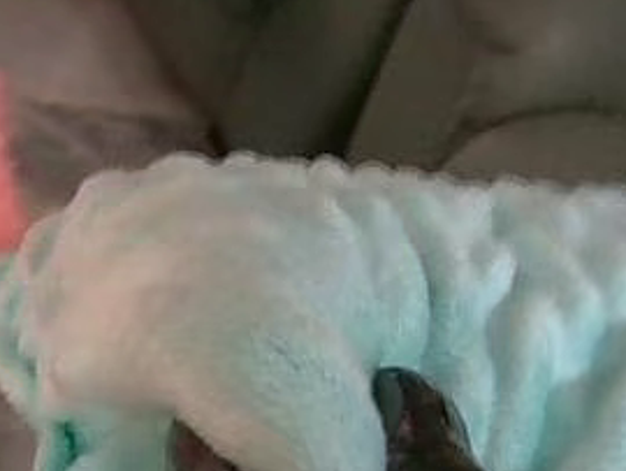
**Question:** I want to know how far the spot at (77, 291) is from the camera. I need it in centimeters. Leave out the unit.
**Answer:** 11.1

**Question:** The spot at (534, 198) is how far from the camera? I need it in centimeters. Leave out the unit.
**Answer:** 14.3

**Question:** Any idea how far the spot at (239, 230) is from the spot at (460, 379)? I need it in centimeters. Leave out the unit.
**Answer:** 3.1

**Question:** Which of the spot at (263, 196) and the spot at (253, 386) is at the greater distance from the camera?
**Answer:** spot at (263, 196)

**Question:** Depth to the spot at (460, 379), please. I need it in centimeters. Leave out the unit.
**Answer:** 11.0

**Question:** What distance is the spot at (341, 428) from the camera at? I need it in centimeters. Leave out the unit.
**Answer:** 7.1

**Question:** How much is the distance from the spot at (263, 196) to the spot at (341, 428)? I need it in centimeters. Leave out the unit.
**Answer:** 4.9

